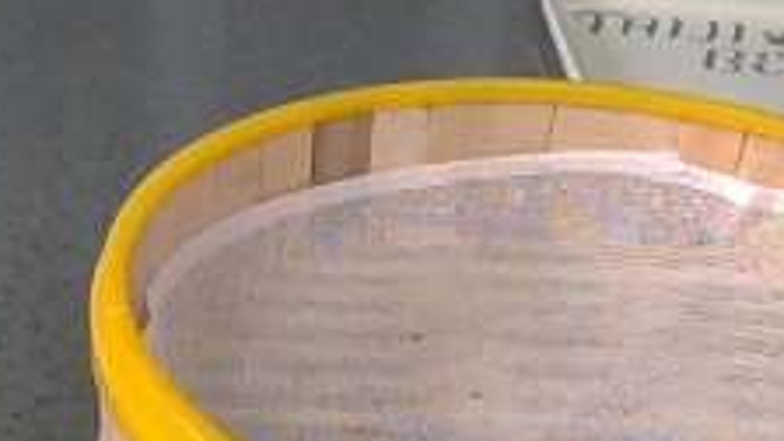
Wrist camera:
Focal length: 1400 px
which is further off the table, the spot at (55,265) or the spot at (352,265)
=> The spot at (352,265).
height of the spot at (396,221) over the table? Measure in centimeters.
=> 4 centimetres.
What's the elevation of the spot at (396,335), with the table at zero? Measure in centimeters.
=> 3 centimetres.
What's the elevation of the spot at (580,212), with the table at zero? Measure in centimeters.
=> 4 centimetres.
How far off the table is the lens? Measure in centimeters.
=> 20 centimetres.
